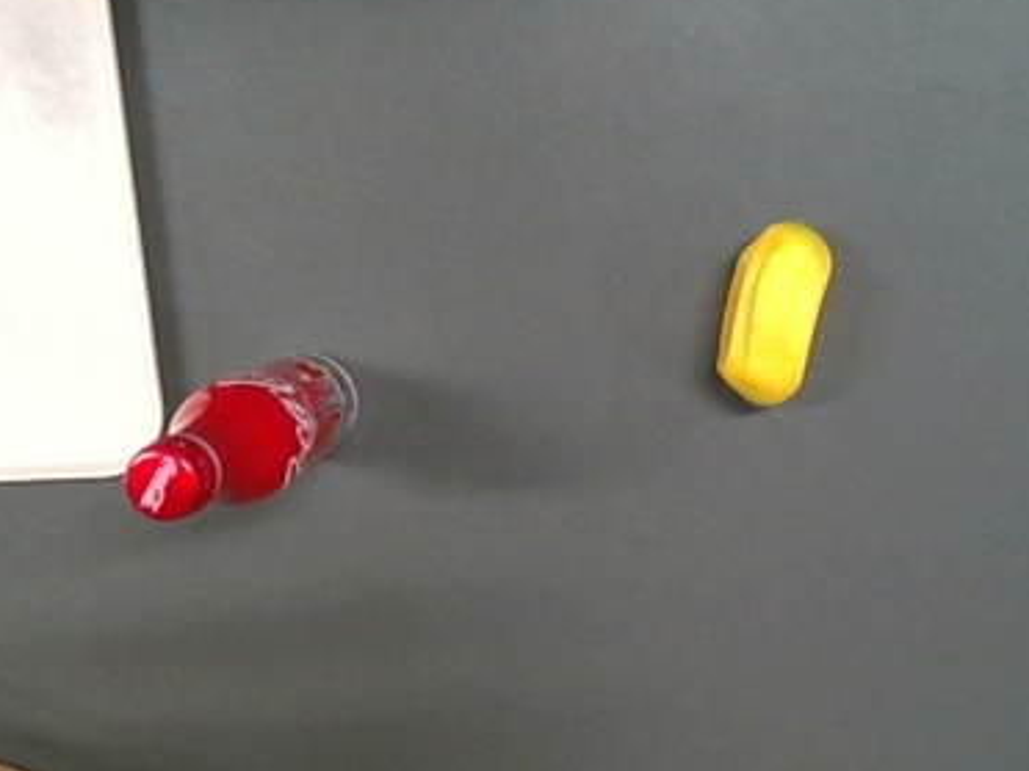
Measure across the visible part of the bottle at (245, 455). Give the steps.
True size ~ 5.1 cm
Opposite edges: (219, 379), (261, 500)
Apparent size = sqrt((261 - 219)**2 + (500 - 379)**2) = 128 px
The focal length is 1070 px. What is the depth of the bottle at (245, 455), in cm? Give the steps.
Distance from the camera = focal length * true size / apparent size = 1070 * 5.1 / 128 = 42.6 cm
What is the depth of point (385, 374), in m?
0.530
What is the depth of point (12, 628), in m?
0.574
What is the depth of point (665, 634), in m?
0.555
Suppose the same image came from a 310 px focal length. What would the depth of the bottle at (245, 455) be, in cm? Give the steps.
Distance from the camera = focal length * true size / apparent size = 310 * 5.1 / 128 = 12.4 cm
